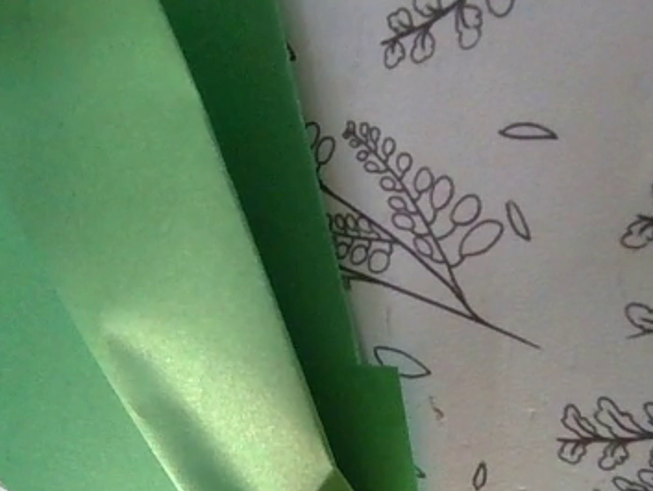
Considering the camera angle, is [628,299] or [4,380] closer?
[628,299]

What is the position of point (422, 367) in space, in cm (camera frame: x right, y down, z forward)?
(1.0, 1.3, 7.7)

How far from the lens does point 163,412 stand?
94 millimetres

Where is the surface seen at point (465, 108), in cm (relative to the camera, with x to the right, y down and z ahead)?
(1.3, -1.3, 6.9)

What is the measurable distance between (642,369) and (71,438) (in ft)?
0.273

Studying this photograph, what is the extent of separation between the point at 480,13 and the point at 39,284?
72 millimetres

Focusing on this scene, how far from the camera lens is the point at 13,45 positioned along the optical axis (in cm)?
9.4

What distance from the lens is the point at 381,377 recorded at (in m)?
0.079

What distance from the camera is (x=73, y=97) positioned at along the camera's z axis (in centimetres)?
8.9

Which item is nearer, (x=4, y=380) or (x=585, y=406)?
(x=585, y=406)

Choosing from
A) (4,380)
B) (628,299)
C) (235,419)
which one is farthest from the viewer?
(4,380)

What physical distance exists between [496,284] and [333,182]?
0.066 feet

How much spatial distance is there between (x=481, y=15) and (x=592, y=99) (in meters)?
0.012

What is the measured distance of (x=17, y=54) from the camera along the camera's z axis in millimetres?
94

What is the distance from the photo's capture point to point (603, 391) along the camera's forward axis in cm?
6.7

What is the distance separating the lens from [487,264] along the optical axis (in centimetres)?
7.1

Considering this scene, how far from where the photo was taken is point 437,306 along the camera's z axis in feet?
0.244

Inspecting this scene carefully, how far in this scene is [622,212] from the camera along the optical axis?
0.064 metres

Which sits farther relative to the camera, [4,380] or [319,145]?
[4,380]

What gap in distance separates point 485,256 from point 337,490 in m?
0.033

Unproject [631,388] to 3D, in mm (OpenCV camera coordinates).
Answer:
(28, 13, 66)

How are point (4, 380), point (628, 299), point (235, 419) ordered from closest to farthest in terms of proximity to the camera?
point (628, 299) < point (235, 419) < point (4, 380)

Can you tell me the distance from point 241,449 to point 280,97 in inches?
1.67
